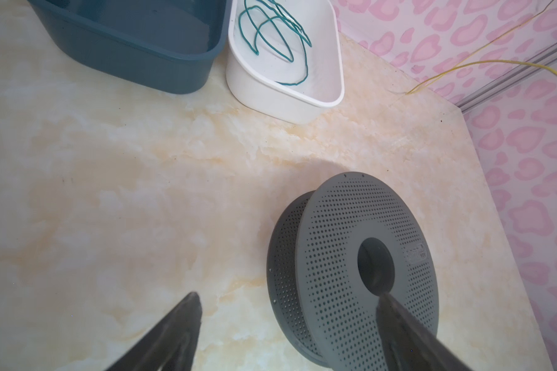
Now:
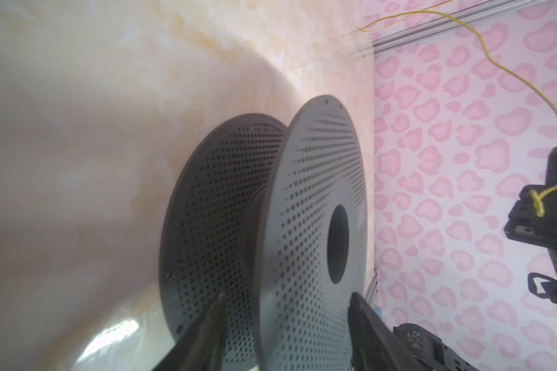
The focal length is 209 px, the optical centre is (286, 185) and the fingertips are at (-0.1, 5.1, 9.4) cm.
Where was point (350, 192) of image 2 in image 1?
[387, 231]
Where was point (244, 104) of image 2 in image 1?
[310, 186]
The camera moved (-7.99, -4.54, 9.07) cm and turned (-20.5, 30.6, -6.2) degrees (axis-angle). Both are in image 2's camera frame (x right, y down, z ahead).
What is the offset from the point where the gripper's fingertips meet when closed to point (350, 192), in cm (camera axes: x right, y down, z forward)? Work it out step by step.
In image 1: (387, 231)
Lens distortion: small
With the camera's turn undone = (387, 231) rotated by (20.5, -30.6, 6.2) degrees = (266, 157)
Shift in x = 266 - 350 = -84 px
Pixels from centre = 266 - 286 = -20 px
Depth = (focal length · move right - pixels from centre · move ahead) / shift = (209 · (-7.99) - (-20) · 9.07) / (-84) = (-1669.91 - (-181.4)) / (-84) = -1488.51 / (-84) = 17.7 cm
Right of the camera = (x - centre x) · depth / focal length = (350 - 286) · 17.7 / 209 = 5.4 cm
Down from the camera = (y - centre y) · depth / focal length = (192 - 185) · 17.7 / 209 = 0.6 cm
Offset = (right, down, depth) - fingertips = (5.4, 0.6, 17.7) - (-0.1, 5.1, 9.4) = (5.5, -4.5, 8.3) cm
Is that point where the fingertips would close? no
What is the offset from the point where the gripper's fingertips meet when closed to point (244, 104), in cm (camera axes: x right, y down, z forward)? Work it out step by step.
In image 1: (310, 186)
Lens distortion: small
With the camera's turn undone = (310, 186) rotated by (20.5, -30.6, 6.2) degrees = (194, 99)
Shift in x = 194 - 244 = -50 px
Pixels from centre = 194 - 286 = -92 px
Depth = (focal length · move right - pixels from centre · move ahead) / shift = (209 · (-7.99) - (-92) · 9.07) / (-50) = (-1669.91 - (-834.44)) / (-50) = -835.47 / (-50) = 16.7 cm
Right of the camera ≈ -3.4 cm
Down from the camera ≈ -6.1 cm
Offset = (right, down, depth) - fingertips = (-3.4, -6.1, 16.7) - (-0.1, 5.1, 9.4) = (-3.3, -11.2, 7.3) cm
Is that point where the fingertips would close? no
